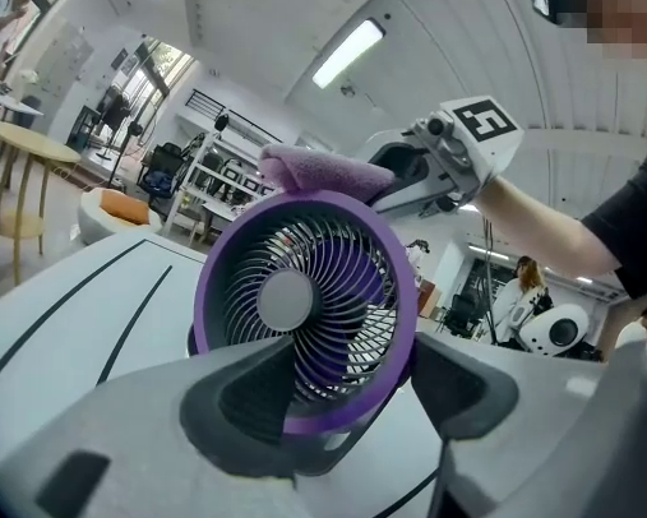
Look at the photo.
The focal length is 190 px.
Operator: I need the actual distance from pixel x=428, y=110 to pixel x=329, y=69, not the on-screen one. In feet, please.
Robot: 4.2 feet
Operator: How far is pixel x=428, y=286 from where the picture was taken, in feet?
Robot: 15.3 feet
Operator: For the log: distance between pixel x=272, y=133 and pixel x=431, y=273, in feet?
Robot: 26.0 feet
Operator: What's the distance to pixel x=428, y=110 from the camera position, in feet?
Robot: 5.7 feet
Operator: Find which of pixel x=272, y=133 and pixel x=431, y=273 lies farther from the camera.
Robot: pixel x=272, y=133
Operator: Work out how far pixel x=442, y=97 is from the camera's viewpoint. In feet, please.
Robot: 4.7 feet
